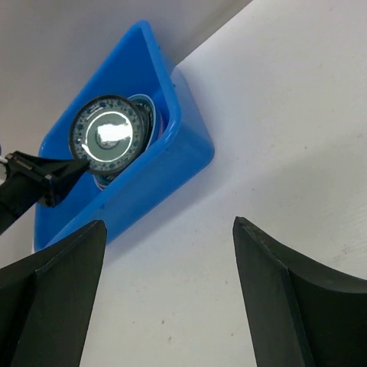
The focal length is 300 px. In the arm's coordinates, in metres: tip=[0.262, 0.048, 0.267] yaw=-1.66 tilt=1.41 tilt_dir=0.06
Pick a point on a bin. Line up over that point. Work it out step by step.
Bin: pixel (156, 163)
Spot straight below the gripper: (340, 283)
Gap right in the image ≈ -0.169 m
Gap up in the image ≈ 0.171 m
Image right, in the arm's axes = (cos(yaw), sin(yaw)) = (cos(-1.66), sin(-1.66)) = (-0.089, -0.996)
Image up, in the arm's axes = (-sin(yaw), cos(yaw)) = (0.996, -0.089)
Move = gap right * image right + gap up * image up = -0.169 * (-0.089, -0.996) + 0.171 * (0.996, -0.089) = (0.185, 0.153) m
Goal = tip + move = (0.262, 0.048) + (0.185, 0.153) = (0.447, 0.201) m
Length of the move = sqrt(0.185^2 + 0.153^2) = 0.240 m
Lined up already (within 0.02 m)? 0.240 >= 0.02, so no
